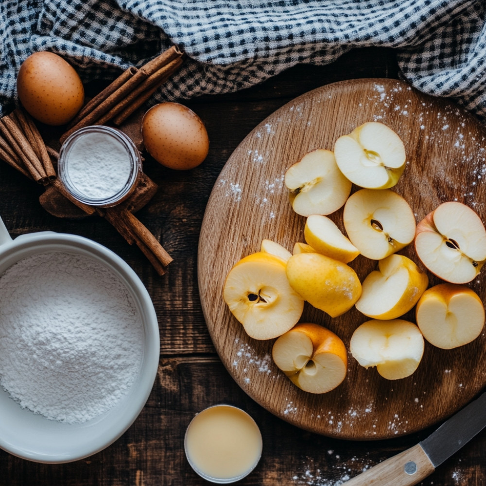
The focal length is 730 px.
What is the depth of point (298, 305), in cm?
54.5
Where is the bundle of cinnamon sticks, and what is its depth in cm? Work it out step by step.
Location: (127, 92)
Endpoints: (60, 140), (182, 53)
Apparent size = sqrt((182 - 60)**2 + (140 - 53)**2) = 150 px
Physical size ~ 11.2 cm
Distance from the camera = focal length * physical size / apparent size = 730 * 11.2 / 150 = 54.5 cm
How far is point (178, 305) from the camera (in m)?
0.574
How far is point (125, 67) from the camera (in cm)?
55.7
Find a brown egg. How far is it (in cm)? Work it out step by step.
Location: (50, 88)
Endpoints: (29, 56), (68, 120)
Apparent size = sqrt((68 - 29)**2 + (120 - 56)**2) = 75 px
Physical size ~ 5.4 cm
Distance from the camera = focal length * physical size / apparent size = 730 * 5.4 / 75 = 52.6 cm
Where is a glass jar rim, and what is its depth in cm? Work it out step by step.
Location: (130, 158)
Endpoints: (58, 160), (140, 170)
Apparent size = sqrt((140 - 58)**2 + (170 - 160)**2) = 83 px
Physical size ~ 6.1 cm
Distance from the camera = focal length * physical size / apparent size = 730 * 6.1 / 83 = 53.7 cm
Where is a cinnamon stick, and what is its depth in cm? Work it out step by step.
Location: (123, 91)
Endpoints: (61, 142), (177, 48)
Apparent size = sqrt((177 - 61)**2 + (142 - 48)**2) = 149 px
Physical size ~ 11.1 cm
Distance from the camera = focal length * physical size / apparent size = 730 * 11.1 / 149 = 54.4 cm
